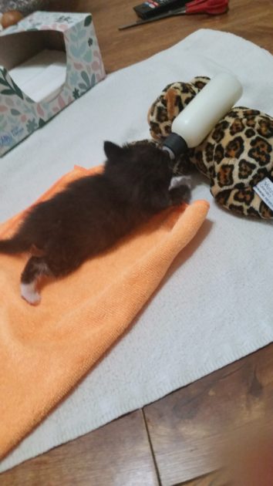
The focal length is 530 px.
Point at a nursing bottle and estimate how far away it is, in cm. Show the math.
Position in the image: (203, 113)
Opposite edges: (169, 153), (235, 77)
Size in pixels = sqrt((235 - 169)**2 + (153 - 77)**2) = 101 px
True size ~ 11.5 cm
Distance from the camera = focal length * true size / size in pixels = 530 * 11.5 / 101 = 60.3 cm
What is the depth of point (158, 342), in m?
0.539
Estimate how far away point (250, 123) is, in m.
0.583
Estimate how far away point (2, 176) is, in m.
0.747
